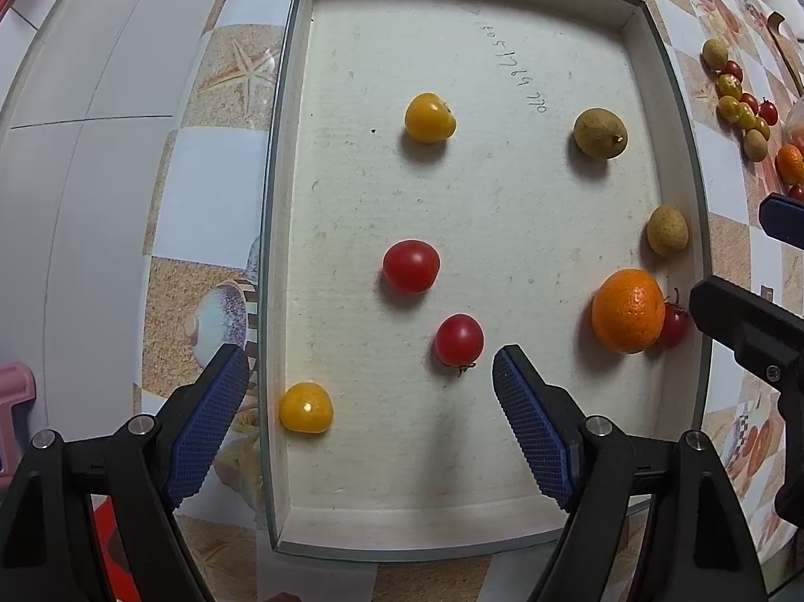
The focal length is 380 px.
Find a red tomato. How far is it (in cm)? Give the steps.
Pixel: (412, 265)
Opposite edges: (384, 255), (436, 276)
Size in the image = √((436 - 384)² + (276 - 255)²) = 56 px
Actual size ≈ 2.3 cm
Depth = focal length · actual size / size in the image = 380 · 2.3 / 56 = 15.6 cm
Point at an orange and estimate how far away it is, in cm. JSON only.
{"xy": [627, 304], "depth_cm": 13.1}
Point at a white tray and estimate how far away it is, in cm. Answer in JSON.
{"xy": [418, 470], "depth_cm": 15.1}
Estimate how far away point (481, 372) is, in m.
0.16
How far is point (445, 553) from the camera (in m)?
0.12
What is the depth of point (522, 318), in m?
0.16
